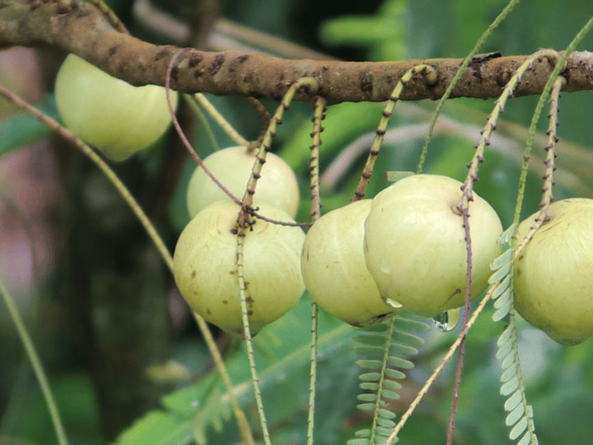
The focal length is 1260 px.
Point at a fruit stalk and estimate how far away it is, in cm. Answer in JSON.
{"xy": [384, 121], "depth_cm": 28.5}
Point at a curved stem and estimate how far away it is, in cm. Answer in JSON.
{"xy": [440, 366], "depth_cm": 24.3}
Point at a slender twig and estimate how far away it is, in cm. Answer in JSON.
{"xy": [547, 167], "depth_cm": 26.6}
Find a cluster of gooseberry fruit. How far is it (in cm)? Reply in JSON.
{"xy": [358, 235], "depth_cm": 28.4}
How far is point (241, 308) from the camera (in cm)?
29.5
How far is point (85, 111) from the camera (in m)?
0.372
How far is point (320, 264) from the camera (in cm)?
28.4
